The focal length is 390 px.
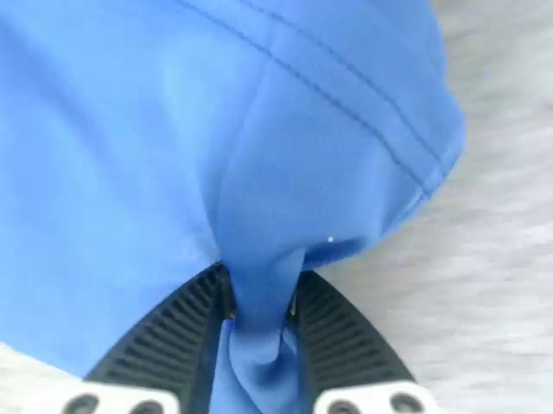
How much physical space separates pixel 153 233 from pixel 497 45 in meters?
0.136

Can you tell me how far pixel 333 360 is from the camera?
8.8 cm

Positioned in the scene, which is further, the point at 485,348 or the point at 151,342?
the point at 485,348

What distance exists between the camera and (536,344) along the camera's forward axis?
0.170 m

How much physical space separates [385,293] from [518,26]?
0.106 metres

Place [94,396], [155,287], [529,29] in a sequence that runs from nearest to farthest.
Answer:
[94,396], [529,29], [155,287]

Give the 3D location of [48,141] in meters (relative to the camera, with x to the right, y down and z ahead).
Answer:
(-0.083, -0.023, 0.137)

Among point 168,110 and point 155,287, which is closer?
point 168,110

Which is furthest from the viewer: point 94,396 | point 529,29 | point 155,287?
point 155,287

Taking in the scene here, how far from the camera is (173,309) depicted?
10.3 centimetres

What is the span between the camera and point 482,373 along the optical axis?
0.175m

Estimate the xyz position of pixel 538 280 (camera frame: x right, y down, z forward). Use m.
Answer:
(0.103, 0.030, 0.158)

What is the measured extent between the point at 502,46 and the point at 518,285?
3.67 inches

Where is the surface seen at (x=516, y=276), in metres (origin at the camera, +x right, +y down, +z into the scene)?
(0.093, 0.028, 0.157)

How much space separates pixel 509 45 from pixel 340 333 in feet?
0.352

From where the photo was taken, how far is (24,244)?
151mm

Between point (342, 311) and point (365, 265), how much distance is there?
5.4 centimetres

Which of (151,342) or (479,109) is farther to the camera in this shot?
(479,109)

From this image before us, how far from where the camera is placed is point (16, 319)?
160mm

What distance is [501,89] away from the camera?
13.2 centimetres

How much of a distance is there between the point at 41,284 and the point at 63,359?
3.5 centimetres

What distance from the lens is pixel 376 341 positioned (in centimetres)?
9.4

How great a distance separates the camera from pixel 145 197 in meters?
0.142
